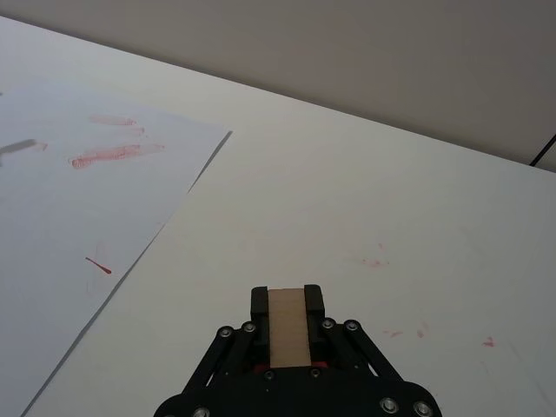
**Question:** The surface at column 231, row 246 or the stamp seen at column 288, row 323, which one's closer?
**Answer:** stamp seen at column 288, row 323

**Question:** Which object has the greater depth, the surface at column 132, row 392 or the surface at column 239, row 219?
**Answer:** surface at column 239, row 219

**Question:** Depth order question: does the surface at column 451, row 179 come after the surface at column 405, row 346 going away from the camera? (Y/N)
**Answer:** Y.

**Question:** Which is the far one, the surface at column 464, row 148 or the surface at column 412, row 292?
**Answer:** surface at column 464, row 148

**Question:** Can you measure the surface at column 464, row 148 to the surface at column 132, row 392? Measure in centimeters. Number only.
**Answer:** 35.0

